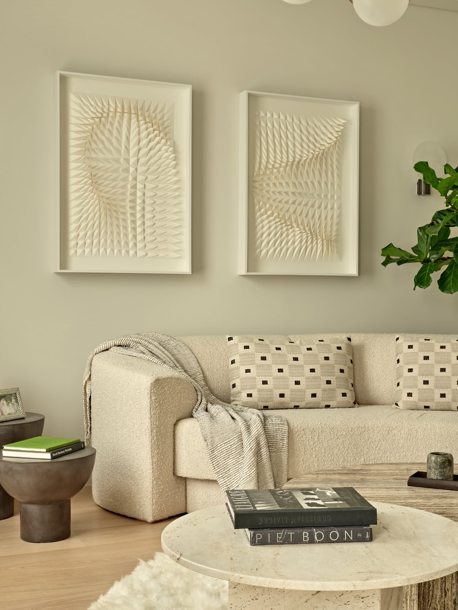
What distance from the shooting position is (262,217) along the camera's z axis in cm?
443

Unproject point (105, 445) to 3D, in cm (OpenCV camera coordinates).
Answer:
(-58, 66, 367)

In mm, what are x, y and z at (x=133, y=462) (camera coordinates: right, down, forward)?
(-418, 696, 3431)

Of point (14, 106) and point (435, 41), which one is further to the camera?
point (435, 41)

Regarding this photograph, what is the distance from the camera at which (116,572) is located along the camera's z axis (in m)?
2.74

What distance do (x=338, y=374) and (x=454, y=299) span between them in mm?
1383

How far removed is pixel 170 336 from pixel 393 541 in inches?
99.2

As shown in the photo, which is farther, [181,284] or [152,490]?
[181,284]

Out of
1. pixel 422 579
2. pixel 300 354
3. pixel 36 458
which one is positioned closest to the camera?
pixel 422 579

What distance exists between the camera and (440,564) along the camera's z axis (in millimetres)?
1558

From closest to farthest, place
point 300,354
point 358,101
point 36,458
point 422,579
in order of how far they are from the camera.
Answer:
1. point 422,579
2. point 36,458
3. point 300,354
4. point 358,101

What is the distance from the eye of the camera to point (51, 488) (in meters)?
3.06

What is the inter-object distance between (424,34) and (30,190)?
8.59ft

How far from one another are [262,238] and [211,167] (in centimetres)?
49

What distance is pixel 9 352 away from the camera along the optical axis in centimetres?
404

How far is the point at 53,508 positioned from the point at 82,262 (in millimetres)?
1420

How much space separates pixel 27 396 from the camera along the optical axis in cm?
407

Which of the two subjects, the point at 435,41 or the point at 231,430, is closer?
the point at 231,430

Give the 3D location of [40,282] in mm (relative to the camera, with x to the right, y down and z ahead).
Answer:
(-974, -117, 4092)

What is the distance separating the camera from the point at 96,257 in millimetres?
4138

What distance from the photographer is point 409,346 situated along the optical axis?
4051 millimetres

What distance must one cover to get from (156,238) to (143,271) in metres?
0.20

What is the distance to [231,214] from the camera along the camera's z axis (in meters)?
4.44
